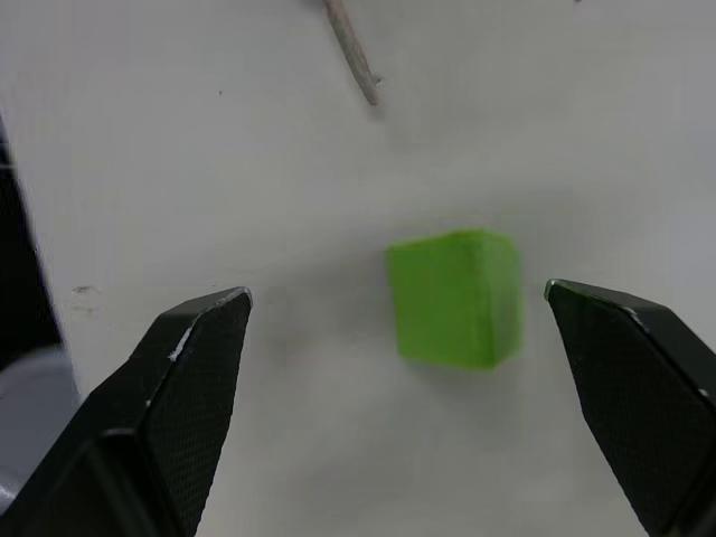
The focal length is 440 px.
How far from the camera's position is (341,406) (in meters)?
0.111

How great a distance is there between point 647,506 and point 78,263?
0.453 ft

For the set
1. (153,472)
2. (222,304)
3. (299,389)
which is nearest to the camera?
(153,472)

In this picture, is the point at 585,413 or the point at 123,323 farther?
the point at 123,323

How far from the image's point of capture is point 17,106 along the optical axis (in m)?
0.121

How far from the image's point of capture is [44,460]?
0.054 m

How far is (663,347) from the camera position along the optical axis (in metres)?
0.064

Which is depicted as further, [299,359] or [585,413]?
[299,359]

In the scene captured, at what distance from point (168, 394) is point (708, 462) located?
0.073 m

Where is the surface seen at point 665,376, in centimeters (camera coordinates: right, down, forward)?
(4.5, 1.6, 6.3)

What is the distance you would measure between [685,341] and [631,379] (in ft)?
0.033

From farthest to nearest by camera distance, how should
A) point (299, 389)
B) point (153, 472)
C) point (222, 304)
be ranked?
point (299, 389) > point (222, 304) > point (153, 472)

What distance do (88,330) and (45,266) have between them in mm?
21

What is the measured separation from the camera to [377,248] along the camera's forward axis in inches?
4.52

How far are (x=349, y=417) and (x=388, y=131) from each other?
0.074 metres

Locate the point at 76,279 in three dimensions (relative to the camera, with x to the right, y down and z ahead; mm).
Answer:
(-77, 4, 119)

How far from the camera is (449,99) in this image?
11.3 cm

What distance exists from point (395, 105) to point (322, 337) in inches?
2.49

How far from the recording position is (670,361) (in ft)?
0.204

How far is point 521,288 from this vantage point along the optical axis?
0.358 ft

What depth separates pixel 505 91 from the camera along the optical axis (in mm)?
112

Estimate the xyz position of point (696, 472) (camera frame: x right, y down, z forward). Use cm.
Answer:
(4.5, 2.8, 5.8)
